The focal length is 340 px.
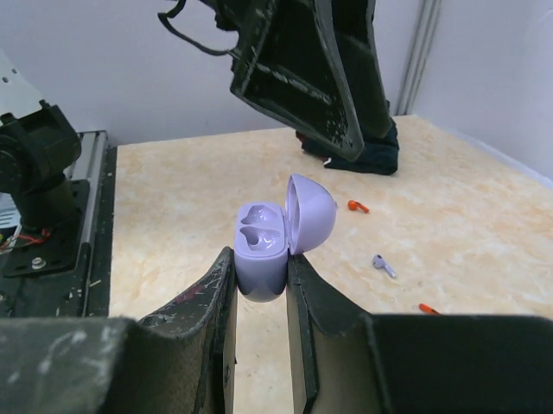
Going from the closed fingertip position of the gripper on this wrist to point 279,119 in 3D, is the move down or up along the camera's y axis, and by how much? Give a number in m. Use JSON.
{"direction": "up", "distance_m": 0.075}

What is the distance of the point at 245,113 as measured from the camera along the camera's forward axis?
0.78 m

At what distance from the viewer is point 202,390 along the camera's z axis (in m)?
0.06

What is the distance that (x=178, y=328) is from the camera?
0.07 m

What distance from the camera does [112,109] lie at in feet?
2.24

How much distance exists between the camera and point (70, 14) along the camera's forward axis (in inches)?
22.63

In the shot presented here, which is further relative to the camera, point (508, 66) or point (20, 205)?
point (508, 66)

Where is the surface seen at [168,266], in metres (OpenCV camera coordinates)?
(-0.127, 0.068, 0.400)

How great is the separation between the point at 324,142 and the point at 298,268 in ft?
0.36

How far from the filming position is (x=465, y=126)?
2.463 feet

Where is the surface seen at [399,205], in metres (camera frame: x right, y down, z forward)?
(0.190, -0.006, 0.522)

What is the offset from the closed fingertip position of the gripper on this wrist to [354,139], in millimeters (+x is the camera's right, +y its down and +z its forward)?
(49, -61, 47)

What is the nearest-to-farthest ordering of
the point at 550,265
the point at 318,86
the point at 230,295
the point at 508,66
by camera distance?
the point at 230,295 < the point at 318,86 < the point at 550,265 < the point at 508,66

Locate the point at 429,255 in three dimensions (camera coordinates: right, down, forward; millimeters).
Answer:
(195, 59, 431)

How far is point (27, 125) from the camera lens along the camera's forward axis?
356 mm

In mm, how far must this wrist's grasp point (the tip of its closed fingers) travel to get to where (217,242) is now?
298

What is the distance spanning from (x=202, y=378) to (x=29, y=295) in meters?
0.39

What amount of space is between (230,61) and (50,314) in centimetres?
56.4

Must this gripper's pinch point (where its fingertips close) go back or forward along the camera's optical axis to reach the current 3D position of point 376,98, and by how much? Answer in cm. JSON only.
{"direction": "forward", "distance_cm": 9.7}

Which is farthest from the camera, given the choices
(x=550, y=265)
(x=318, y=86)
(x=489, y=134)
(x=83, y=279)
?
(x=489, y=134)

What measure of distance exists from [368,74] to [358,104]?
22mm

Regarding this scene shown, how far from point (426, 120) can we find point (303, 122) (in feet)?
2.42

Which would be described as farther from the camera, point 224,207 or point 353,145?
point 224,207

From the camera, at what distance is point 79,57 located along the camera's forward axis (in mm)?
614

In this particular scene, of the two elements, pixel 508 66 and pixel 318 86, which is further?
pixel 508 66

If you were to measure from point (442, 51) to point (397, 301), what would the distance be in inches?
26.01

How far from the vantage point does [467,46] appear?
0.70 metres
